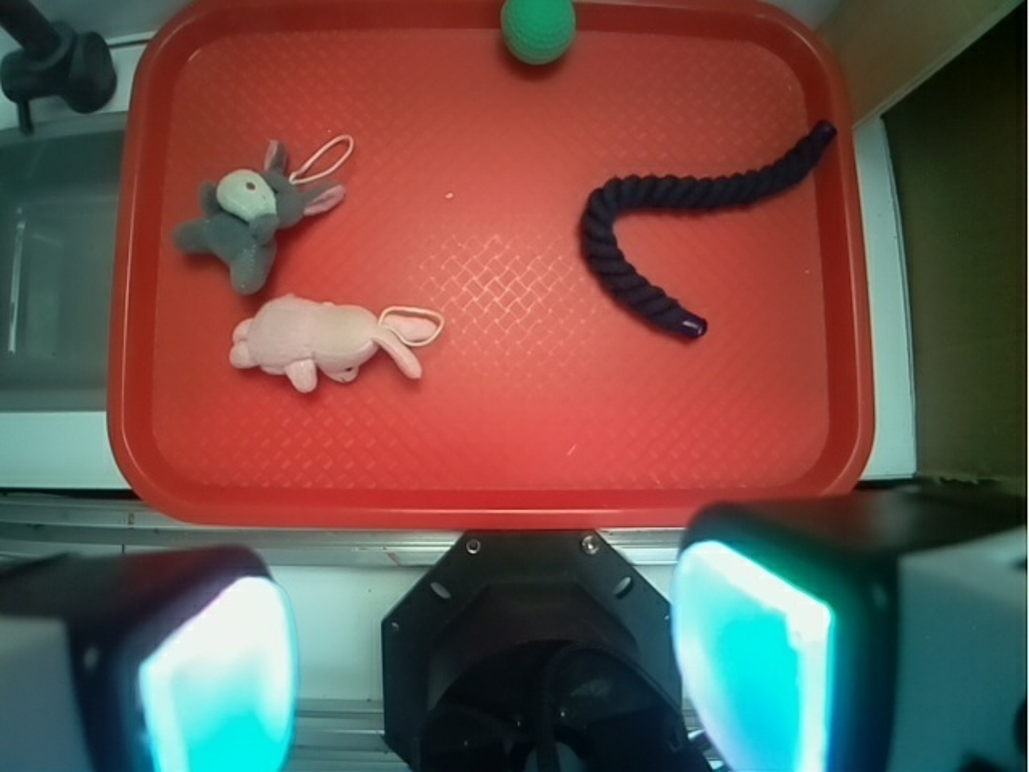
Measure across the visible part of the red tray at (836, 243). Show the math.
Real size ≈ 40.6 cm
Edges: (116, 264), (864, 264)
Size in the image = 864 - 116 = 748 px
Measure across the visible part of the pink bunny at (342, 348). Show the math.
Real size ≈ 9.5 cm
Edges: (232, 337), (414, 356)
Size in the image = √((414 - 232)² + (356 - 337)²) = 183 px
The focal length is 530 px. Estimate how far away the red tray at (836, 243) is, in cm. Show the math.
Depth = focal length × real size / size in the image = 530 × 40.6 / 748 = 28.8 cm
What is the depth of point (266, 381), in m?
0.282
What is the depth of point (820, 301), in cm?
29.4
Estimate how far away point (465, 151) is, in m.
0.292
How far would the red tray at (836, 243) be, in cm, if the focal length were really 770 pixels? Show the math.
Depth = focal length × real size / size in the image = 770 × 40.6 / 748 = 41.8 cm
